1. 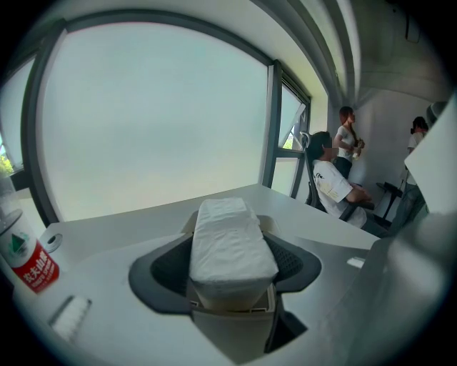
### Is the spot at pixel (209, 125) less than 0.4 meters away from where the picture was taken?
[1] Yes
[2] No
2

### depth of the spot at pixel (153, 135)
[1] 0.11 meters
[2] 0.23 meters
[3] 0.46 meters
3

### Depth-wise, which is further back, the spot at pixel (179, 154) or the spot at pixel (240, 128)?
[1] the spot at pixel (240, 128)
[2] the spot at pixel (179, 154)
1

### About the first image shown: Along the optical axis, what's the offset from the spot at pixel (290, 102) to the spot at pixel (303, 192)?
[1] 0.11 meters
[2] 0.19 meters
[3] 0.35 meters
3

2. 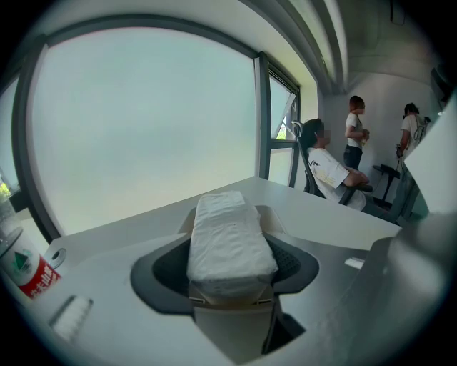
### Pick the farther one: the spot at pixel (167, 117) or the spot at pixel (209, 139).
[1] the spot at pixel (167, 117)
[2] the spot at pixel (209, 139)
2

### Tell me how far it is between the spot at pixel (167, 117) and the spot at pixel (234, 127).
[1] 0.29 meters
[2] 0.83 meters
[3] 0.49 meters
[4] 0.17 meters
3

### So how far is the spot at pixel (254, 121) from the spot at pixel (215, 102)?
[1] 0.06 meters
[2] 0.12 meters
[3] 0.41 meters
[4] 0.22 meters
3

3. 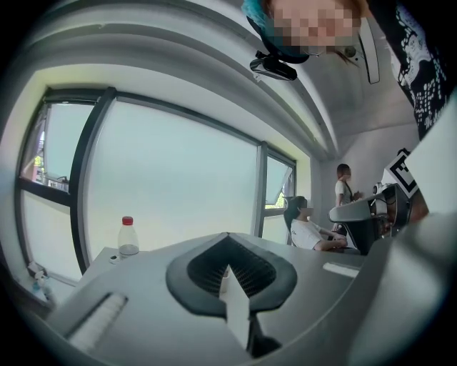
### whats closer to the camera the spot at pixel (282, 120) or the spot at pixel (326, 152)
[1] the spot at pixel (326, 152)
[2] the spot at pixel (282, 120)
2

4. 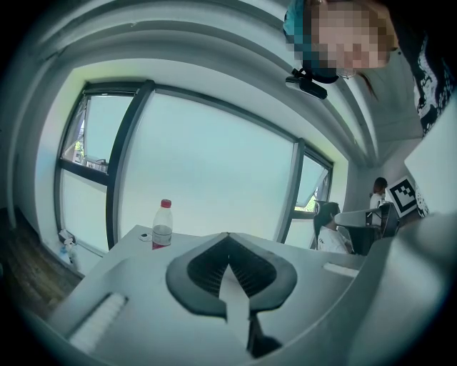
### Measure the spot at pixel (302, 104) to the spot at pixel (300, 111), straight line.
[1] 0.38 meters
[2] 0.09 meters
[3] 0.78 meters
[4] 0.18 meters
2

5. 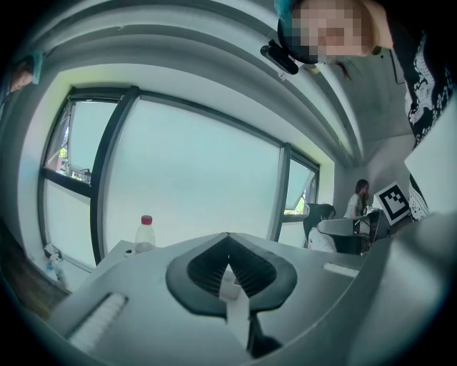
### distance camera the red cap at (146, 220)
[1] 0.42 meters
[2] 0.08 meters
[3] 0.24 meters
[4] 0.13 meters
3

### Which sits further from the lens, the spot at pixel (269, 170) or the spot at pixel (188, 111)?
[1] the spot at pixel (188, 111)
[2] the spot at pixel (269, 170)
2

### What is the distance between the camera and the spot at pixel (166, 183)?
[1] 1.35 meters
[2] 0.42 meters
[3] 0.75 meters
3

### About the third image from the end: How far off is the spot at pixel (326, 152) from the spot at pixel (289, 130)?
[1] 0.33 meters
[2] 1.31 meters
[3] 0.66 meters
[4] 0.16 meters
2

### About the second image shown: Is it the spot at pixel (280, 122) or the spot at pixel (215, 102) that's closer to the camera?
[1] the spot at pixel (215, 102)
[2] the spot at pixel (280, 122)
1

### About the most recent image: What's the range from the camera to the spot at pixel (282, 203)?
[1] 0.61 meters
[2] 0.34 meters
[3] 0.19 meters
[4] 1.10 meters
4

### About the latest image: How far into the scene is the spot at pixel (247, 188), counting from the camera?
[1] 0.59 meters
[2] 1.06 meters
2

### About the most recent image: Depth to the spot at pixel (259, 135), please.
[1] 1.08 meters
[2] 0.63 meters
1

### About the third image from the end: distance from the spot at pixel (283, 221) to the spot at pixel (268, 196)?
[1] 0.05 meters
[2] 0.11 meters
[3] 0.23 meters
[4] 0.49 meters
4

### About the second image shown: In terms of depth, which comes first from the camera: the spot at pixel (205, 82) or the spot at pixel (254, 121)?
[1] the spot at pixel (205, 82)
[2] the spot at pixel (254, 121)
1

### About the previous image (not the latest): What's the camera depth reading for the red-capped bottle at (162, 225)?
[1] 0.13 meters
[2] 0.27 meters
2

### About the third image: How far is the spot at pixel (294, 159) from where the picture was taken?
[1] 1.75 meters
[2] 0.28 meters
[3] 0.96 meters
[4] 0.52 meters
1

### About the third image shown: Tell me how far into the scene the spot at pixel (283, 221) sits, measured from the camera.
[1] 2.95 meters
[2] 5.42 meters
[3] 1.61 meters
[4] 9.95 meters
3

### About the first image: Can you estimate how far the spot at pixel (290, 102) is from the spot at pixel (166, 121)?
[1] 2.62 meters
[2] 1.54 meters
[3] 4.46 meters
2

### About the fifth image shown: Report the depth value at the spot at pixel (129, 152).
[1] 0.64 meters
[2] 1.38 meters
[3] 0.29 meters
1

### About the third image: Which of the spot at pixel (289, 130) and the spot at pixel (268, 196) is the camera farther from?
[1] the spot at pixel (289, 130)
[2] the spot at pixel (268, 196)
2

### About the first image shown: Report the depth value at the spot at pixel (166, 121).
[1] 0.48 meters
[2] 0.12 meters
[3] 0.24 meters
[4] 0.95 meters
1

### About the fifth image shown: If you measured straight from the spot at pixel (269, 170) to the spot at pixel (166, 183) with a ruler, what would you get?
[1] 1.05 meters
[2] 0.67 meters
1

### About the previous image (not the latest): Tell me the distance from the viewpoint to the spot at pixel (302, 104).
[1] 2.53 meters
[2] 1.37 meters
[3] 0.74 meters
3

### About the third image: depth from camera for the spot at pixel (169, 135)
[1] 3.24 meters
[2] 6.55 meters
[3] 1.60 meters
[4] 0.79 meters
4

